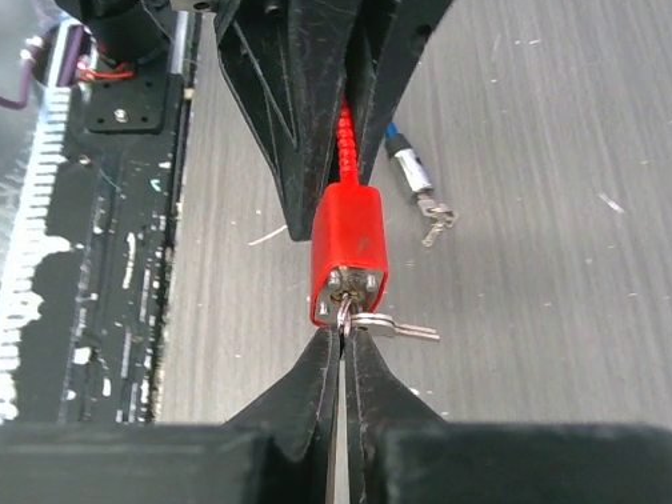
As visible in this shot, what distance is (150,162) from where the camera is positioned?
0.476m

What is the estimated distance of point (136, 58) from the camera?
0.501 m

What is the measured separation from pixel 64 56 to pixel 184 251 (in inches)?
10.01

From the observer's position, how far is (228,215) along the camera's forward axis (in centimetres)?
45.4

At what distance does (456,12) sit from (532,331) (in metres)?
0.336

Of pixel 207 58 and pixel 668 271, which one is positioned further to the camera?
pixel 207 58

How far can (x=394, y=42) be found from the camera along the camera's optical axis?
15.9cm

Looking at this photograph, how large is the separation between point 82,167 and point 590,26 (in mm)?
509

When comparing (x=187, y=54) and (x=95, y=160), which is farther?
(x=187, y=54)

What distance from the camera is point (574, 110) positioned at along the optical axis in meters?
0.489

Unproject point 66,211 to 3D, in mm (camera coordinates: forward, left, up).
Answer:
(456, 232, 35)

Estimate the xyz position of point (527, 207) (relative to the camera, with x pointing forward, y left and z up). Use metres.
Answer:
(0.449, -0.165, 0.038)

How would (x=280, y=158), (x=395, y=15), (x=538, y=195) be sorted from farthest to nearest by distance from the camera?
(x=538, y=195), (x=280, y=158), (x=395, y=15)

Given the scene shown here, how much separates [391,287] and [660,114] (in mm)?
309

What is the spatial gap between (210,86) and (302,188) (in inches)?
14.54

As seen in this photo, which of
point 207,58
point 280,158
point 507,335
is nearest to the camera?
point 280,158

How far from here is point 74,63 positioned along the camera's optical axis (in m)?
0.528

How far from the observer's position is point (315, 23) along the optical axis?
14.5 cm

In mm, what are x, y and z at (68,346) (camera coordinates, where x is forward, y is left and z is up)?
(409, 209, -74)

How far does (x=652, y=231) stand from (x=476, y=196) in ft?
0.497

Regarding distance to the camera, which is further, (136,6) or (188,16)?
(188,16)

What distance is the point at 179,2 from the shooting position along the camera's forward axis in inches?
7.24

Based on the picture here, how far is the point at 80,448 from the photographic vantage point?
0.034 m
